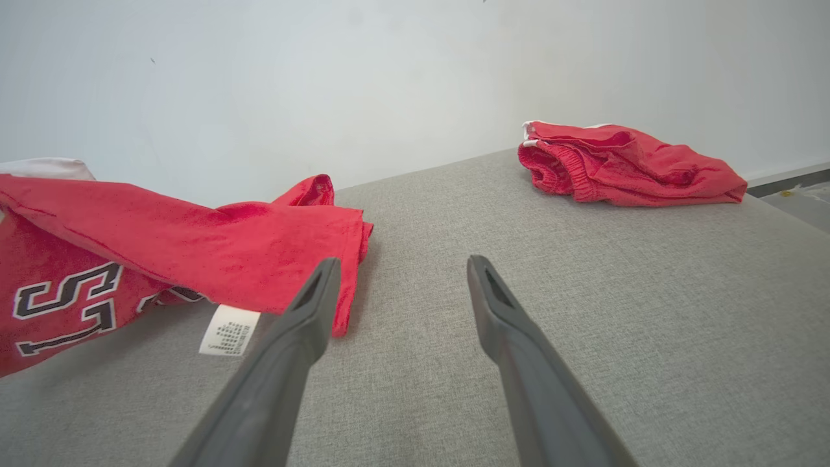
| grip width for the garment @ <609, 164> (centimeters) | 6.2 |
